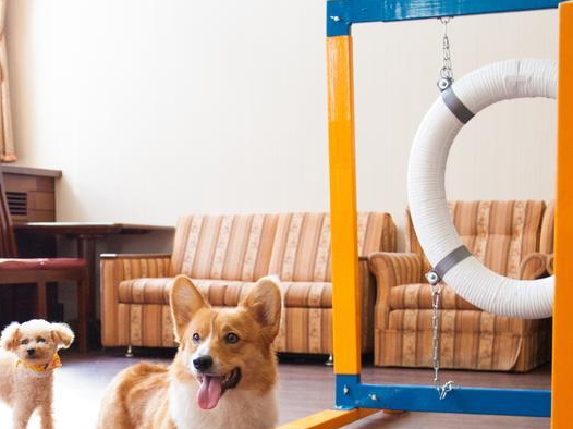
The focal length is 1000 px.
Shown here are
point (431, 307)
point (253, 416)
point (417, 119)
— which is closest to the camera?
point (253, 416)

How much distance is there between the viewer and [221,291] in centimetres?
604

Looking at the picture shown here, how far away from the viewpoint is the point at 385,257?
229 inches

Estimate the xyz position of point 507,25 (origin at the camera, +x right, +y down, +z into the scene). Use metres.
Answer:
(1.39, -1.19, 6.52)

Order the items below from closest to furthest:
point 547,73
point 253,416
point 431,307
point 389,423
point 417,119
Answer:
point 253,416 < point 547,73 < point 389,423 < point 431,307 < point 417,119

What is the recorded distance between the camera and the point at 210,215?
695 cm

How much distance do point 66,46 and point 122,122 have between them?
76cm

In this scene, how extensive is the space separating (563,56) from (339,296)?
225 cm

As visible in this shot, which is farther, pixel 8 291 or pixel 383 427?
pixel 8 291

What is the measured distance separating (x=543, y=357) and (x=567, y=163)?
4688mm

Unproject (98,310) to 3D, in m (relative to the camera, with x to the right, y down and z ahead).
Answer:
(-1.38, 0.71, 7.22)

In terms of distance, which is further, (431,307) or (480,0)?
(431,307)

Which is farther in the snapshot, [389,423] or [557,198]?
[389,423]

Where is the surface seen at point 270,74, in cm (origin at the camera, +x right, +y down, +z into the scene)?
(-12, -97, 708)

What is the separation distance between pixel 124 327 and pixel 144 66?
2.15 metres

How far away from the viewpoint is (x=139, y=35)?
746 cm

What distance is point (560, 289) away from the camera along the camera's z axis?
63.1 inches

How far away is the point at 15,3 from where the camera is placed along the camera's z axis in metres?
7.81

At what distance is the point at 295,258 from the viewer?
253 inches

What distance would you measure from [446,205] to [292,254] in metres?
2.81

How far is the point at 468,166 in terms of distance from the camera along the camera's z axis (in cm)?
655

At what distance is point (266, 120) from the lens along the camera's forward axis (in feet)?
23.2

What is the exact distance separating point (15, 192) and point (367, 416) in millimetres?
3913
